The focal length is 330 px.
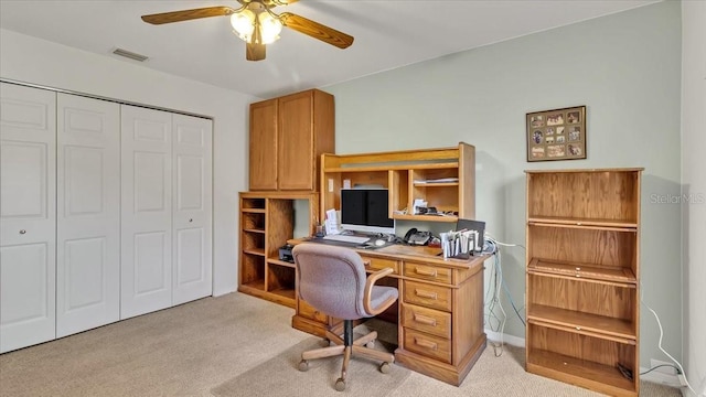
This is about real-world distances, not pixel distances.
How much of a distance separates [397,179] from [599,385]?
6.29 feet

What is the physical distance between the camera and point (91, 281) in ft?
9.67

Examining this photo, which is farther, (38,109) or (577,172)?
(38,109)

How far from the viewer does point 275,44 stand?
271 cm

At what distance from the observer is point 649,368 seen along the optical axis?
7.05 ft

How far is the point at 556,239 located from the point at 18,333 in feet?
13.4

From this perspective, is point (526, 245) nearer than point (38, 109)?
Yes

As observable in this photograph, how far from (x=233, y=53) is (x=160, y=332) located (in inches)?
97.9

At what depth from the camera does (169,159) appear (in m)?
3.46

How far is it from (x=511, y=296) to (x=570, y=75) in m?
1.68

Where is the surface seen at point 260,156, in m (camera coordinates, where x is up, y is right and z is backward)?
(0.50, -1.09, -3.96)

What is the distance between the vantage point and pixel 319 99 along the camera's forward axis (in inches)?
137

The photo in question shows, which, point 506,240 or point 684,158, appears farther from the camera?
point 506,240

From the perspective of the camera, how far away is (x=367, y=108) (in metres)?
3.40

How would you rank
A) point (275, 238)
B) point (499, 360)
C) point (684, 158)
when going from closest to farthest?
point (684, 158), point (499, 360), point (275, 238)

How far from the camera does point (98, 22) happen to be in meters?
2.37

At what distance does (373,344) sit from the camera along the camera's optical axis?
2637 millimetres

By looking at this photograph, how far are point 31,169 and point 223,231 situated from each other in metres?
1.76

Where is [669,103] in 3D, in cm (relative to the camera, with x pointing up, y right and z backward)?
(59, 194, -206)

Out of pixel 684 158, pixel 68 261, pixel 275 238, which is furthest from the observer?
pixel 275 238

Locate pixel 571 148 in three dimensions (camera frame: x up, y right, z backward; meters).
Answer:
(0.35, 1.53, -2.34)

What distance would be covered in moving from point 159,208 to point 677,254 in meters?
4.19

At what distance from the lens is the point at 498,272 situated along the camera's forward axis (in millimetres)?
2662
